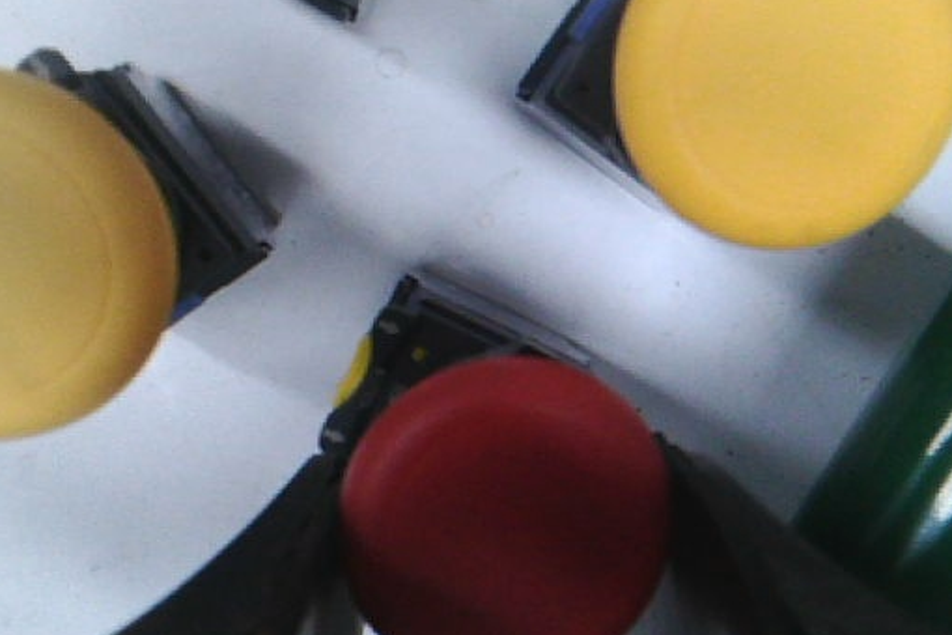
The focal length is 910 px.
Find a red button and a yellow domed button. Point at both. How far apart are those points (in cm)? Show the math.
Red button: pixel (506, 492), depth: about 10.5 cm
Yellow domed button: pixel (788, 77), depth: about 9.7 cm
Difference across the image: about 5.4 cm
Depth difference = 10.5 - 9.7 = 0.8 cm
Total distance = sqrt(difference across the image^2 + depth difference^2) = sqrt(5.4^2 + 0.8^2) = 5.5 cm
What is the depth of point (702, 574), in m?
0.103
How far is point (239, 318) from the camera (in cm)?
17.1
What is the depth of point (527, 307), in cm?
17.7
